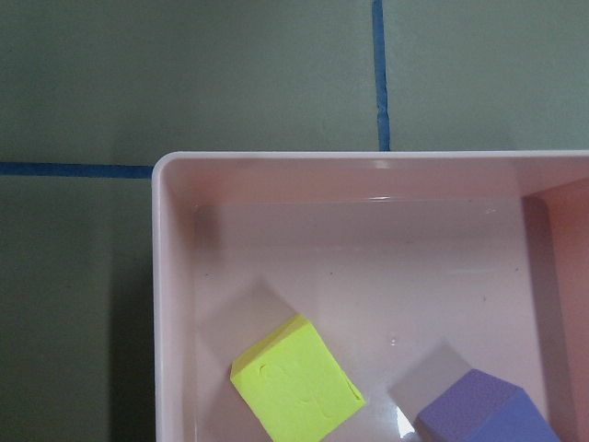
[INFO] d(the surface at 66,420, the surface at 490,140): 0.406 m
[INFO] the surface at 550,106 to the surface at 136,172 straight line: 0.372 m
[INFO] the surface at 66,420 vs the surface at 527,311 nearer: The surface at 66,420
